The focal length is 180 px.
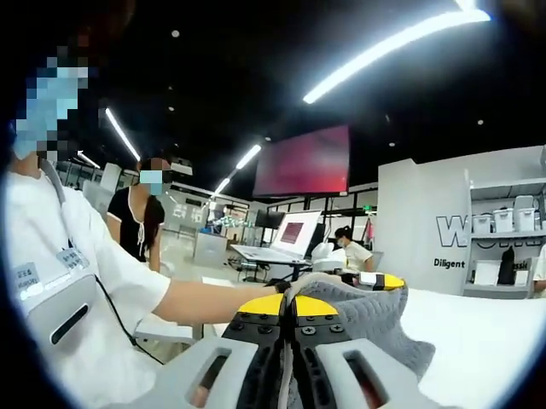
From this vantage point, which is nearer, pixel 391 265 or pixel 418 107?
pixel 418 107

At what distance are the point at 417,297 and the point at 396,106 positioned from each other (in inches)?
87.47

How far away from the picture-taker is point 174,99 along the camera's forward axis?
2105 millimetres

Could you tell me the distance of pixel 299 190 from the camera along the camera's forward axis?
85.3 cm

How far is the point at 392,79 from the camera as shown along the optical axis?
1.328 m

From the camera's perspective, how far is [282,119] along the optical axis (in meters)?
2.588

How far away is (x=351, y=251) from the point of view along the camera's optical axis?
2.183 m

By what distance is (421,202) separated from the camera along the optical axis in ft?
7.273

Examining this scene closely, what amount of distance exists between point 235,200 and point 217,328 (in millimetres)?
5518

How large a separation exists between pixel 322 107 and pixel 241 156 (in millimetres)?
2297

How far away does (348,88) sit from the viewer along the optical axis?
1.701 m

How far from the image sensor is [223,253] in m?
3.904

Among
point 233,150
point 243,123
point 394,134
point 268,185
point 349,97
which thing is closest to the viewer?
point 268,185

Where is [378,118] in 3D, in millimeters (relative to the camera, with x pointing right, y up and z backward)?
(1325, 1325, -1996)

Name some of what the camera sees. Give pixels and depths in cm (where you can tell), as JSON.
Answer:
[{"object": "white table", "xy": [486, 341]}, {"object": "towel", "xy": [363, 319]}, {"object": "red screen", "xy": [303, 160], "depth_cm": 88.0}, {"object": "white shirt", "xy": [104, 257]}]

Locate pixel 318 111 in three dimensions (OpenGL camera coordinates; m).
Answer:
(0.507, 1.456, -2.242)

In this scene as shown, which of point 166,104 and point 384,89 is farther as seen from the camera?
point 166,104

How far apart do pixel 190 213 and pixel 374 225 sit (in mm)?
5116
